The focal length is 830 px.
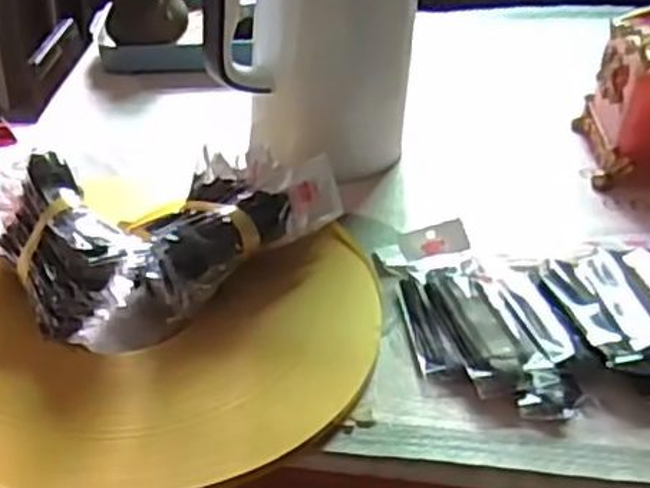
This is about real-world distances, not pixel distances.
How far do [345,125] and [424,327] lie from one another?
241mm

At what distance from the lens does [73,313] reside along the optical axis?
0.563m

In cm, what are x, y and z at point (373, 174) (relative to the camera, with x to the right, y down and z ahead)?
(3.8, -6.3, 81.8)

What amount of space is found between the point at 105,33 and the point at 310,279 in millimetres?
527

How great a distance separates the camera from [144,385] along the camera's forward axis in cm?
54.0

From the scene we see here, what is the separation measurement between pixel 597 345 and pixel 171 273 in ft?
0.924

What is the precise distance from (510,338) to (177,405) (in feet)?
0.739

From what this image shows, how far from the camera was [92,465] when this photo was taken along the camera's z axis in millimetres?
487

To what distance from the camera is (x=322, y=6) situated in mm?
748

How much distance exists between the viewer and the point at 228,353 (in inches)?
22.98

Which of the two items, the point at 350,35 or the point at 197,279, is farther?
the point at 350,35

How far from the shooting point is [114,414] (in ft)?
1.704

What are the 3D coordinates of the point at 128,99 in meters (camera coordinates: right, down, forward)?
(-0.231, -0.168, 0.957)

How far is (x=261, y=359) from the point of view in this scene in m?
0.583

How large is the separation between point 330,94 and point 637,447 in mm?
388

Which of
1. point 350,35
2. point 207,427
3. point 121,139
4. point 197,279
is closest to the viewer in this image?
point 207,427

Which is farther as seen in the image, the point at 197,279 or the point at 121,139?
the point at 121,139

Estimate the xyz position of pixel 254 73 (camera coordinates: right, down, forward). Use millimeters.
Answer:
(-67, -150, 759)

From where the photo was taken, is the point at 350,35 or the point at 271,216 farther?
the point at 350,35

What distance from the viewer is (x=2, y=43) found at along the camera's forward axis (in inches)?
84.64

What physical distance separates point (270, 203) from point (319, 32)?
19.2 cm

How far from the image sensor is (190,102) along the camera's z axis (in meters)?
0.937

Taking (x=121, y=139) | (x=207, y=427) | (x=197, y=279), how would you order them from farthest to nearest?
(x=121, y=139)
(x=197, y=279)
(x=207, y=427)
